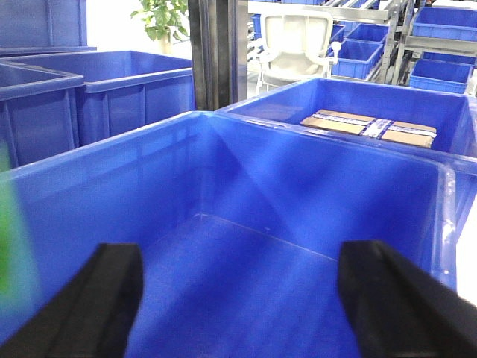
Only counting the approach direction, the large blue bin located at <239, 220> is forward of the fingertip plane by 36.0 cm.
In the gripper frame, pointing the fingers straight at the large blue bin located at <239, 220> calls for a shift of 0.8 cm to the right and 18.6 cm down.
